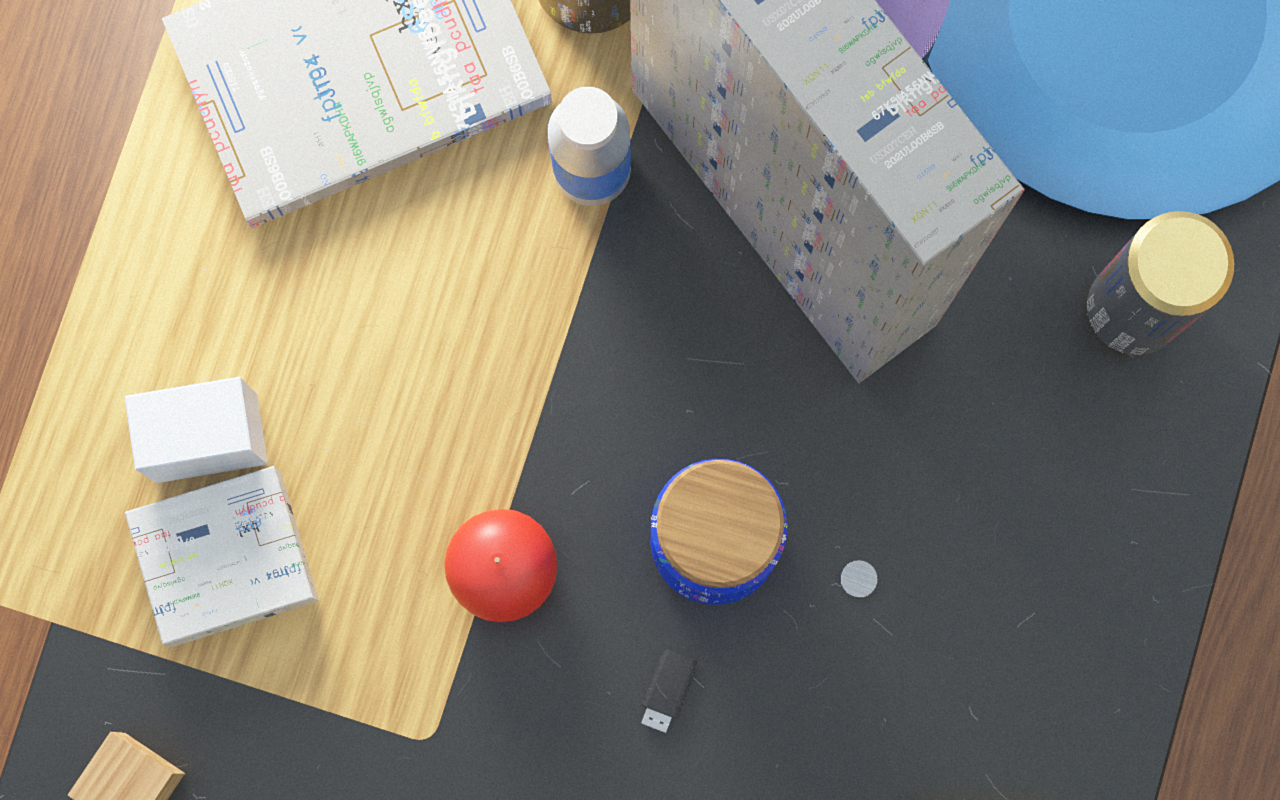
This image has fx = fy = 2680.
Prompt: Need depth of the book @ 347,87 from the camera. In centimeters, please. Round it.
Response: 146 cm

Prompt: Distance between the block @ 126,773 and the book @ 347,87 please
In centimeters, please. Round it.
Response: 39 cm

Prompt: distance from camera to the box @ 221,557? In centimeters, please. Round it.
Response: 142 cm

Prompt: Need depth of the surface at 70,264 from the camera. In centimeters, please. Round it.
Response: 216 cm

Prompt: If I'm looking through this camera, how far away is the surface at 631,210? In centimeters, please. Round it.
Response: 148 cm

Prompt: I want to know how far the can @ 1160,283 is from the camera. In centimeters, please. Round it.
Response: 133 cm

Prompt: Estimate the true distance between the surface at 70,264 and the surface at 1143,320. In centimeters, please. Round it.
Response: 107 cm

